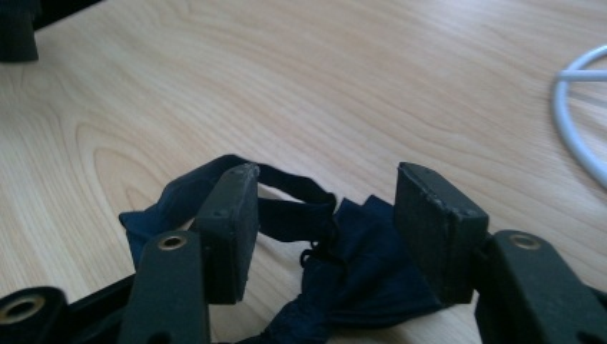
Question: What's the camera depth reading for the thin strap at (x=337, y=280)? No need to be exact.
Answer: Maybe 4 in.

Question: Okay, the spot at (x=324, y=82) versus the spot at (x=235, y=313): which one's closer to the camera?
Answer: I'd say the spot at (x=235, y=313).

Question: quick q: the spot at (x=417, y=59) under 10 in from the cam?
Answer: yes

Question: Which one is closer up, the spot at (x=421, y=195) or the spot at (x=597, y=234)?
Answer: The closer one is the spot at (x=421, y=195).

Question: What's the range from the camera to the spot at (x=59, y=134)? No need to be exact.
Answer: The depth is 7 in.

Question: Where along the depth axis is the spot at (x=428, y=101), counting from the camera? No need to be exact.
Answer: About 7 in from the camera.

